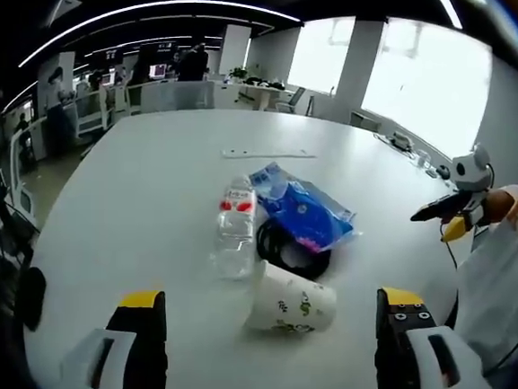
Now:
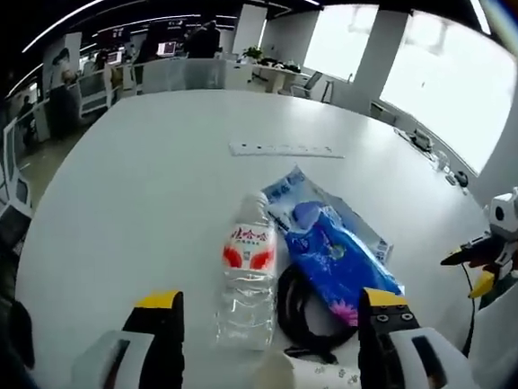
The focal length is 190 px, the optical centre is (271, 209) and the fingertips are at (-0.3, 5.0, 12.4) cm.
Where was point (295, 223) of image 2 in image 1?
[272, 198]
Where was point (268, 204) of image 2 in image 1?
[251, 185]
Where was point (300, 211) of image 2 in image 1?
[275, 188]
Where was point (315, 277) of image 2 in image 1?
[286, 223]
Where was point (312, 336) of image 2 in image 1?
[288, 267]
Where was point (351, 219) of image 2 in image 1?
[319, 196]
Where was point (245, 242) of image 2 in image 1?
[233, 198]
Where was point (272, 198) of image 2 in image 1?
[254, 183]
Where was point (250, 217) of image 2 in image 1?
[236, 184]
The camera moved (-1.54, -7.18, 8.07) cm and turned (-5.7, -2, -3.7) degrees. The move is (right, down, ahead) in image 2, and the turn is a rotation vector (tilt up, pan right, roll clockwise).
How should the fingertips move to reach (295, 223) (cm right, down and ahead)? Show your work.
In image 1: (272, 198)
Lens distortion: small
Corrected for the turn = (272, 198) rotated by (5.7, 2, 3.7) degrees = (280, 179)
Disparity in y = 179 - 223 = -44 px
Pixels from centre = 179 - 209 = -30 px
Depth = (focal length * move down - pixels from centre * move ahead) / disparity = (190 * (-7.18) - (-30) * 8.07) / (-44) = (-1364.2 - (-242.1)) / (-44) = -1122.1 / (-44) = 25.5 cm
Right of the camera = (x - centre x) * depth / focal length = (295 - 271) * 25.5 / 190 = 3.2 cm
Down from the camera = (y - centre y) * depth / focal length = (223 - 209) * 25.5 / 190 = 1.9 cm
From the fingertips = (right, down, depth) - fingertips = (3.2, 1.9, 25.5) - (-0.3, 5.0, 12.4) = (3.5, -3.1, 13.1) cm
Between the fingers? no
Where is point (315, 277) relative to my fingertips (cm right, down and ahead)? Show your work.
In image 1: (286, 223)
Lens distortion: small
Corrected for the turn = (286, 223) rotated by (5.7, 2, 3.7) degrees = (292, 205)
Disparity in y = 205 - 277 = -72 px
Pixels from centre = 205 - 209 = -4 px
Depth = (focal length * move down - pixels from centre * move ahead) / disparity = (190 * (-7.18) - (-4) * 8.07) / (-72) = (-1364.2 - (-32.28)) / (-72) = -1331.92 / (-72) = 18.5 cm
Right of the camera: about 4.6 cm
Down from the camera: about 7.0 cm
From the fingertips = (right, down, depth) - fingertips = (4.6, 7.0, 18.5) - (-0.3, 5.0, 12.4) = (4.9, 2.0, 6.1) cm
Between the fingers? no
